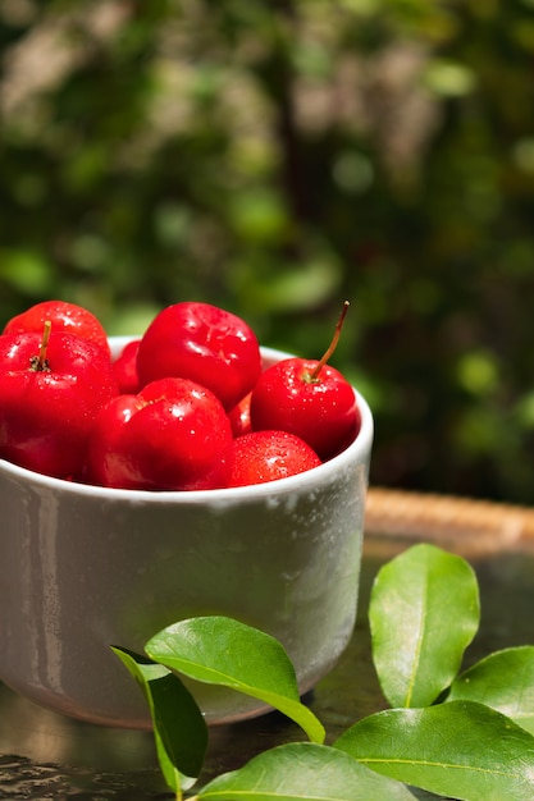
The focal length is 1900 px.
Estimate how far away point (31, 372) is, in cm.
34.8
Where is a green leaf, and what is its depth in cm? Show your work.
Position in the image: (305, 778)
Edge pixels: (200, 791), (412, 796)
Size in pixels = √((412 - 200)² + (796 - 791)²) = 212 px
True size ≈ 3.6 cm
Depth = focal length × true size / size in pixels = 1900 × 3.6 / 212 = 32.3 cm
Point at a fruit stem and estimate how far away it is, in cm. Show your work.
Position in the image: (331, 346)
Edge pixels: (313, 380), (348, 302)
Size in pixels = √((348 - 313)² + (380 - 302)²) = 85 px
True size ≈ 1.7 cm
Depth = focal length × true size / size in pixels = 1900 × 1.7 / 85 = 38.0 cm
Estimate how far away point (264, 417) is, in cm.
36.7
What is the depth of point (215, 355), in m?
0.364
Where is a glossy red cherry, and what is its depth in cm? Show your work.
Position in the image: (307, 402)
Edge pixels: (261, 374), (357, 431)
Size in pixels = √((357 - 261)² + (431 - 374)²) = 112 px
True size ≈ 2.2 cm
Depth = focal length × true size / size in pixels = 1900 × 2.2 / 112 = 37.3 cm
